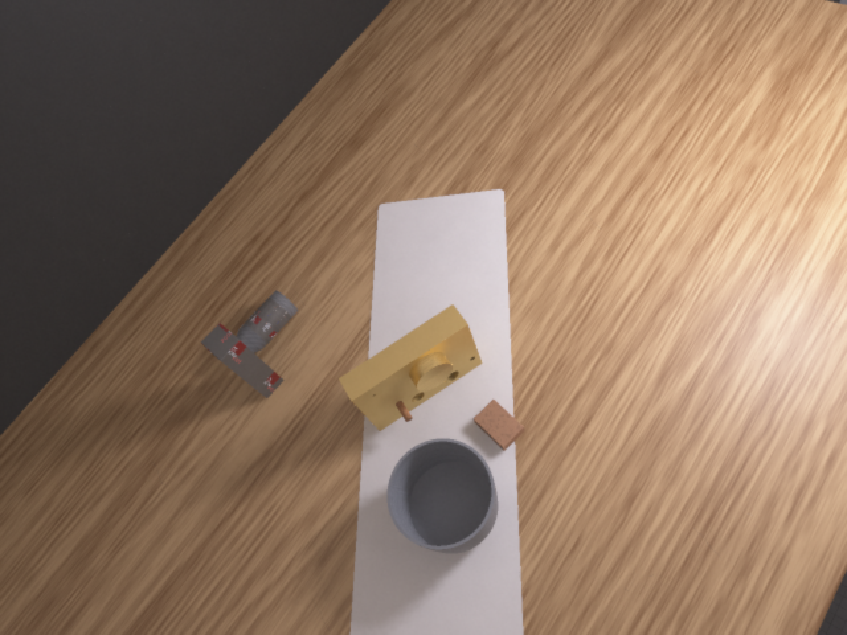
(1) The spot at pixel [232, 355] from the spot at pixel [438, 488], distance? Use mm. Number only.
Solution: 318
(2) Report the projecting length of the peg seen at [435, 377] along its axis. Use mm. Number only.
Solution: 20
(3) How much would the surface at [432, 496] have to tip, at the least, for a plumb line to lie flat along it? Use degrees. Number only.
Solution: 90
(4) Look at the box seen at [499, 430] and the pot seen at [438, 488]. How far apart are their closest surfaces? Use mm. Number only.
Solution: 35
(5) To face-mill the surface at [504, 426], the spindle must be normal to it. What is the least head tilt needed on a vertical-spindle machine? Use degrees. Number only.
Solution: 0
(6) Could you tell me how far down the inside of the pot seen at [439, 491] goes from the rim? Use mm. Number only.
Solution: 74
